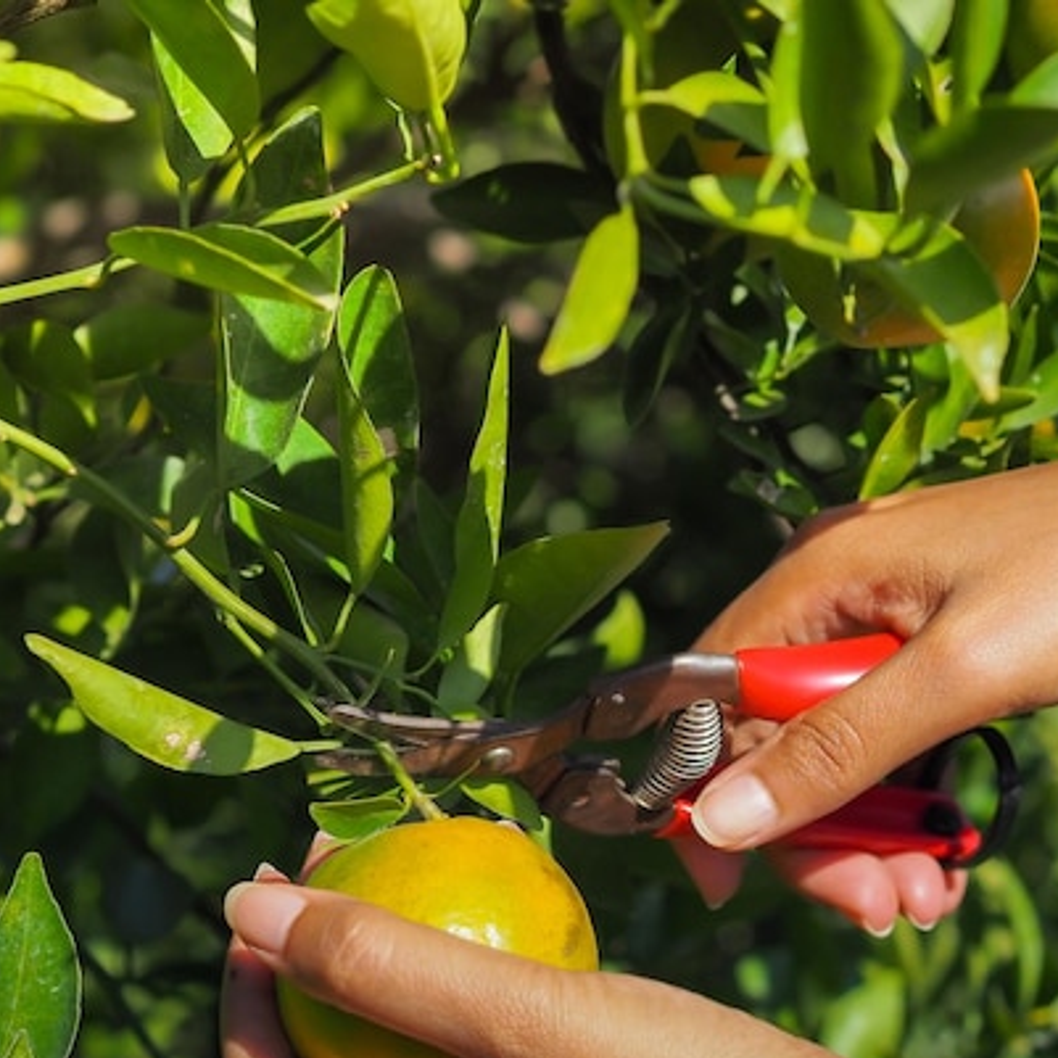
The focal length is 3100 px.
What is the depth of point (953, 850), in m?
0.782
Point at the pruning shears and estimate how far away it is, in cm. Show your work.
Position in the image: (692, 750)
Endpoints: (328, 713), (1014, 771)
Span in the image = √((1014 − 328)² + (771 − 713)²) = 688 px
Physical span ≈ 15.5 cm
Distance from the camera = focal length × physical span ÷ span in the image = 3100 × 15.5 ÷ 688 = 69.8 cm
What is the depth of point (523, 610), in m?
0.641
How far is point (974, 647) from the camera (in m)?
0.670
